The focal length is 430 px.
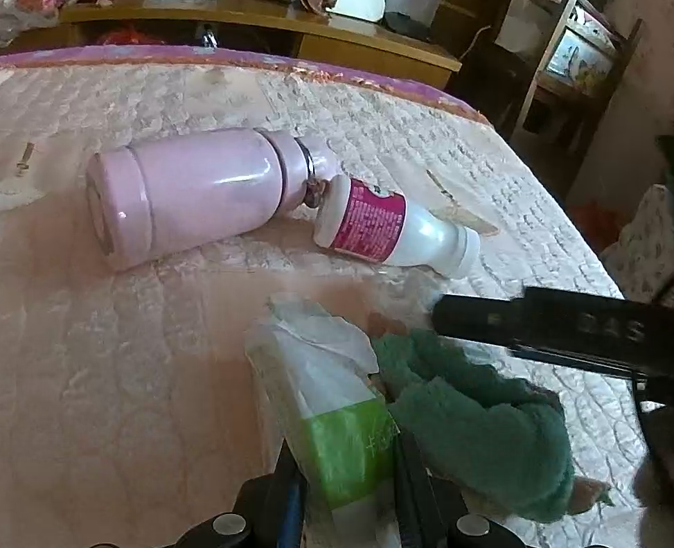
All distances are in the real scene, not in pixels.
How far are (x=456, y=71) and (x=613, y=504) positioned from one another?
1417mm

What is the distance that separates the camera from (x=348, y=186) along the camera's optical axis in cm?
26.0

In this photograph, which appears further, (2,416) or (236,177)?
(236,177)

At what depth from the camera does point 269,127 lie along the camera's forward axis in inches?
16.13

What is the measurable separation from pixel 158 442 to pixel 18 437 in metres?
0.070

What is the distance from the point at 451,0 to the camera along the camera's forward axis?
4.613 feet

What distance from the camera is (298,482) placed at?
0.291 feet

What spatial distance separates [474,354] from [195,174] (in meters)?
0.169

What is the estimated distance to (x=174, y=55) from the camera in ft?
1.753

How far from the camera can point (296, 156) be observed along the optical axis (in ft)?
0.872

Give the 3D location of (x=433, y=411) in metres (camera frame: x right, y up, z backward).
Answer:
(0.040, -0.056, -0.167)

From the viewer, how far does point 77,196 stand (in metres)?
0.267

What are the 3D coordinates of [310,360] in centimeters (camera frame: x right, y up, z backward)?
(-0.6, -2.1, -10.2)

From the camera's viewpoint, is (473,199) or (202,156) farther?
(473,199)

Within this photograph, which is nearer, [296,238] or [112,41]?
[296,238]

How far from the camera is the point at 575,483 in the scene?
16.3 centimetres

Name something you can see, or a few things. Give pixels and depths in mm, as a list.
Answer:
- green fuzzy sock [487, 425]: 164 mm
- wooden shelf [260, 18]: 1123 mm
- pink thermos [196, 193]: 216 mm
- magenta label [390, 228]: 262 mm
- green-and-white tissue pack [334, 418]: 96 mm

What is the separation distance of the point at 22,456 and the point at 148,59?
0.542 meters
